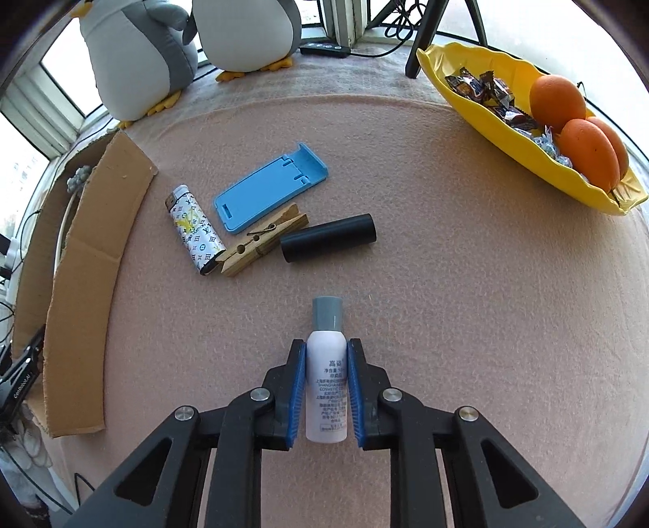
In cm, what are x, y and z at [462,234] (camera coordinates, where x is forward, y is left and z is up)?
(13.8, -8.5, 3.0)

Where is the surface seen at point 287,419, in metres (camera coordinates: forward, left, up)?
(0.070, 0.012, -0.043)

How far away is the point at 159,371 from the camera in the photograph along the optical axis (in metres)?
0.14

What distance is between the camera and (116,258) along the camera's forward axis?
15.3 centimetres

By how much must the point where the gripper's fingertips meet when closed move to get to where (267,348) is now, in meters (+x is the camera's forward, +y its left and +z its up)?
(0.003, 0.033, 0.000)

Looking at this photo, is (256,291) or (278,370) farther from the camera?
(256,291)

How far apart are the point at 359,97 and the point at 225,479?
10.29 inches

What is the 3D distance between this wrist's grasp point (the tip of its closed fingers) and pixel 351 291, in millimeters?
35

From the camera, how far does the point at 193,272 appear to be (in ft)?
0.49

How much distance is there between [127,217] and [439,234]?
0.24 m

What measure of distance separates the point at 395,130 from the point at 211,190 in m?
0.15

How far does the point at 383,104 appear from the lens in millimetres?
178

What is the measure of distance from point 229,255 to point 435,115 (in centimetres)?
20.2

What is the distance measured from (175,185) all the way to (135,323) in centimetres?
11.9

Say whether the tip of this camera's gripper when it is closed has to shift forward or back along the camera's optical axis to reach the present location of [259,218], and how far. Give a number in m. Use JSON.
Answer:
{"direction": "forward", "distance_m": 0.026}

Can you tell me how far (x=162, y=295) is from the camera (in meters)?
0.15

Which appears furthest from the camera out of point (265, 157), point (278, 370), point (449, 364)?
point (265, 157)

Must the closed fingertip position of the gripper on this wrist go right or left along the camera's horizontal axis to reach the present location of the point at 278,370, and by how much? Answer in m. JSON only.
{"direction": "left", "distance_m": 0.020}

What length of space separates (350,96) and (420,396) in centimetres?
24.0

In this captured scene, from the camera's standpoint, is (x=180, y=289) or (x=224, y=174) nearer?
(x=180, y=289)

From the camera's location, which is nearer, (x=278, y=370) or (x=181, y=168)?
(x=278, y=370)

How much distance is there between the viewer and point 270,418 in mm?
70

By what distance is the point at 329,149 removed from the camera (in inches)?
6.53

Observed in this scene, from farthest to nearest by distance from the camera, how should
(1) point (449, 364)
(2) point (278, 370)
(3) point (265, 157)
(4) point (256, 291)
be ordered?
(3) point (265, 157) → (4) point (256, 291) → (1) point (449, 364) → (2) point (278, 370)

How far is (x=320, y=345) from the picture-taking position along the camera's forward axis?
110 mm

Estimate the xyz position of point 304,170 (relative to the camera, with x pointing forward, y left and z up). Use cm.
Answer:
(16.0, 1.4, 7.7)

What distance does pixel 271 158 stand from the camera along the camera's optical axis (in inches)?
6.68
